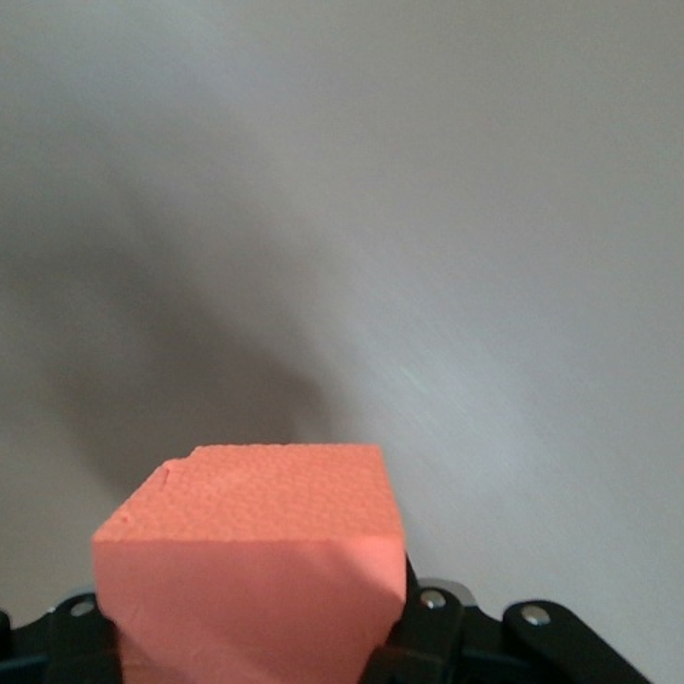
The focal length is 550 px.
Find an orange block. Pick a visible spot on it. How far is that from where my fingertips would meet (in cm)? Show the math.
Where the fingertips would meet: at (276, 545), depth ≈ 16.4 cm
Orange block: at (250, 566), depth ≈ 10.1 cm
Forward = object depth − fingertip depth = 10.1 − 16.4 = -6.3 cm
Right of the fingertips ≈ -0.1 cm
Down from the fingertips ≈ -1.9 cm
Distance = √(forward² + right² + down²) = √((-6.3)² + (-0.1)² + (-1.9)²) = 6.6 cm
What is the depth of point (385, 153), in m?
0.208
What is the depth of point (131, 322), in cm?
21.1
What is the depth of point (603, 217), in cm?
21.2
